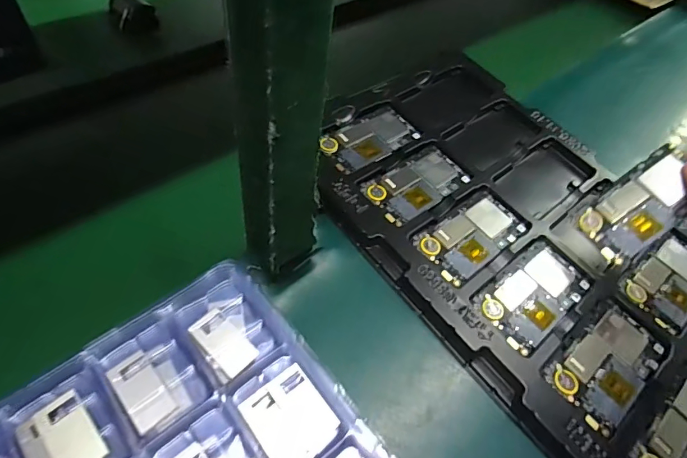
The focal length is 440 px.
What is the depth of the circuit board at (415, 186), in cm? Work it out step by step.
Endpoints: (374, 206), (450, 159)
True span ≈ 10.0 cm
Apparent span = sqrt((450 - 374)^2 + (206 - 159)^2) = 89 px
Distance = focal length * true span / apparent span = 440 * 10.0 / 89 = 49.4 cm
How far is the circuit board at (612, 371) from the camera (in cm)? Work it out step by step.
Endpoints: (643, 327), (573, 406)
True span ≈ 9.5 cm
Apparent span = sqrt((643 - 573)^2 + (406 - 327)^2) = 106 px
Distance = focal length * true span / apparent span = 440 * 9.5 / 106 = 39.4 cm
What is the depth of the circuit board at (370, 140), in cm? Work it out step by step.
Endpoints: (334, 163), (410, 124)
True span ≈ 10.2 cm
Apparent span = sqrt((410 - 334)^2 + (163 - 124)^2) = 85 px
Distance = focal length * true span / apparent span = 440 * 10.2 / 85 = 52.8 cm
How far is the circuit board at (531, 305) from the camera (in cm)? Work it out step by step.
Endpoints: (568, 260), (498, 330)
True span ≈ 9.6 cm
Apparent span = sqrt((568 - 498)^2 + (330 - 260)^2) = 99 px
Distance = focal length * true span / apparent span = 440 * 9.6 / 99 = 42.7 cm
